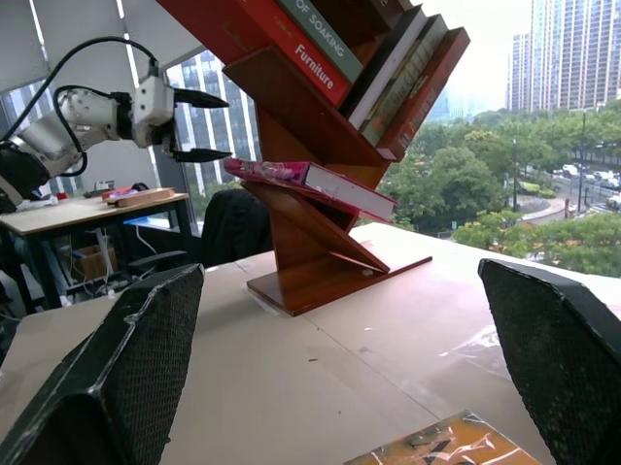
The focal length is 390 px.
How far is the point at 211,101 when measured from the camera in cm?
55.3

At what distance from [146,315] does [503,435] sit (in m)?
0.253

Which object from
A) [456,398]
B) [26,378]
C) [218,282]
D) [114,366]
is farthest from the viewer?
[218,282]

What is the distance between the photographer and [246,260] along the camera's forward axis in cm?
73.5

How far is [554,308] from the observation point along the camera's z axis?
7.1 centimetres

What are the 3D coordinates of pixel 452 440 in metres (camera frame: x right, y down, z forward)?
(0.089, 0.130, 0.236)

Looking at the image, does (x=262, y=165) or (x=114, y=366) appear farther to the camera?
(x=262, y=165)

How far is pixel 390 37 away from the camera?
1.509 feet

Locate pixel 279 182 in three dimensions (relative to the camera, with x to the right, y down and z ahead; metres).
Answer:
(-0.035, -0.057, 0.433)

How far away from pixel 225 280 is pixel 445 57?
467 mm

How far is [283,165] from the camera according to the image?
0.419m

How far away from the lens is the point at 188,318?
0.294ft

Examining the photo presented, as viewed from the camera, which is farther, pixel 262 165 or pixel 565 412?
pixel 262 165

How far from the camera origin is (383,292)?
521 mm

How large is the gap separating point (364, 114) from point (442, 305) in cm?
25.3

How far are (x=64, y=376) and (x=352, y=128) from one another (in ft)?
1.442

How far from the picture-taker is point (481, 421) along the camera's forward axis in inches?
10.03

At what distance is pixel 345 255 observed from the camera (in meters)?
0.626

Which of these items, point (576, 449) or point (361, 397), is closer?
point (576, 449)

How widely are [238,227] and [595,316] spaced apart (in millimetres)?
964

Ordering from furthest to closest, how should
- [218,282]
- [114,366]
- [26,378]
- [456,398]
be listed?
[218,282], [26,378], [456,398], [114,366]

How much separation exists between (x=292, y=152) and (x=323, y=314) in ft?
0.844

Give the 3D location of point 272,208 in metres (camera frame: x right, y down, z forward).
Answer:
(-0.057, -0.037, 0.576)
